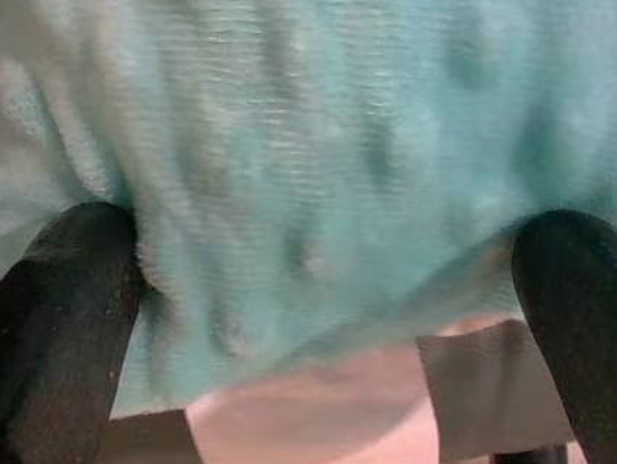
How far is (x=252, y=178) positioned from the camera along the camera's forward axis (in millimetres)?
81

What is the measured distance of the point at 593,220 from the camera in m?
0.089

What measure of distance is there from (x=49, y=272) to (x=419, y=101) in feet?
0.174

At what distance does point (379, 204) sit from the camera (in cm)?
8.5

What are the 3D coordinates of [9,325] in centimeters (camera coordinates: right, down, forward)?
(-3.3, 1.0, 6.4)

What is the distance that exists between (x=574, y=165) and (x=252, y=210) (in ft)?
0.161

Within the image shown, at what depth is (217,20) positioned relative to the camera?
0.073 metres

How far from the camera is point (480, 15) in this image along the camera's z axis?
0.076 m

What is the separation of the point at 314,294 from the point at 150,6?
0.159ft

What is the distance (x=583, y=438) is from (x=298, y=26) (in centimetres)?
6.9

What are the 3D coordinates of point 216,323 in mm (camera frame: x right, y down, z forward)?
(-15, 15, 96)

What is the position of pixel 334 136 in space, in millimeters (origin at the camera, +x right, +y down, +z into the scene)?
(4, -13, 79)

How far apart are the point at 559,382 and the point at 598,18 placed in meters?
0.053

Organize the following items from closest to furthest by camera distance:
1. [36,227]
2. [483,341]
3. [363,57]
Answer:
1. [363,57]
2. [36,227]
3. [483,341]

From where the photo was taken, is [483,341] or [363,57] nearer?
[363,57]

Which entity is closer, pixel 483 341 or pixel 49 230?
pixel 49 230

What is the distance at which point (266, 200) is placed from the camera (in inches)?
3.24

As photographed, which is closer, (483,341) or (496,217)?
(496,217)

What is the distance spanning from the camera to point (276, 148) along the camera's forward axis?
79mm

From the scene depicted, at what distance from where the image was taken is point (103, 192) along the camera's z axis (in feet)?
0.297

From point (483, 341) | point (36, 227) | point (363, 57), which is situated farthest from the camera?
point (483, 341)

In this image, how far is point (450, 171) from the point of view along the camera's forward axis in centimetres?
8.5

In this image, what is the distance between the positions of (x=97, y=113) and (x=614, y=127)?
0.076 metres
